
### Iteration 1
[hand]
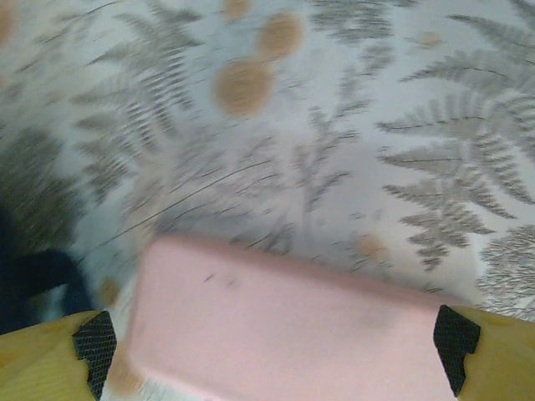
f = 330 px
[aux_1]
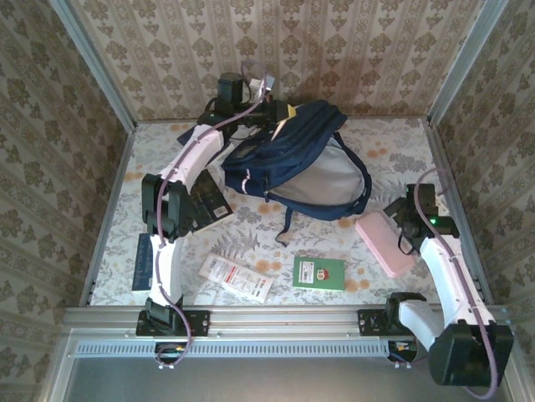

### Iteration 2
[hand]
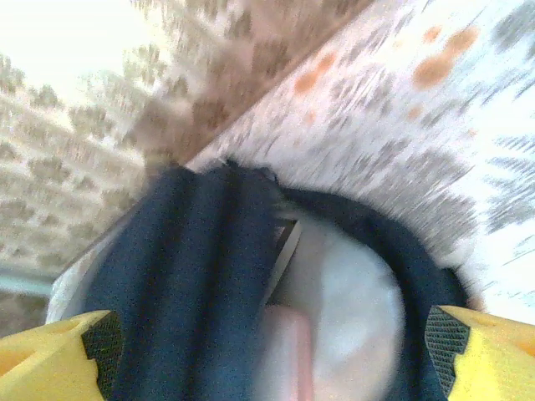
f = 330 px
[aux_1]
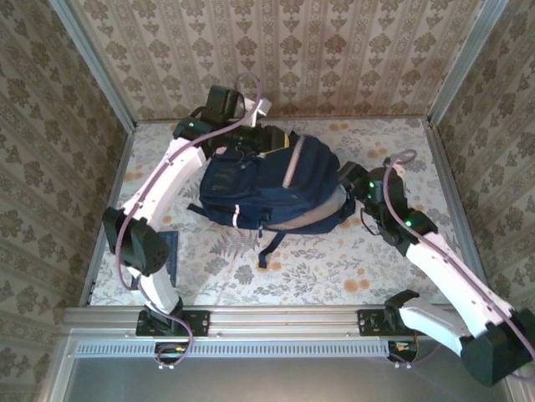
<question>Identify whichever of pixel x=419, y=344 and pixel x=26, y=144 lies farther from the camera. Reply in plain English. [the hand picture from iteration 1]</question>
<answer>I think pixel x=26, y=144.</answer>
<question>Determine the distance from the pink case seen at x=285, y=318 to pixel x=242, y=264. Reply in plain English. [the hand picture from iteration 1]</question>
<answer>roughly 0.037 metres</answer>
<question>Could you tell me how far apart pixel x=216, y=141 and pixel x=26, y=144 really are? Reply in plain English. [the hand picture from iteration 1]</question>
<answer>Roughly 0.170 metres.</answer>
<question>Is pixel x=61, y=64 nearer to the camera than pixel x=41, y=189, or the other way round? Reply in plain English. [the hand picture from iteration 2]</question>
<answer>The closer one is pixel x=61, y=64.</answer>
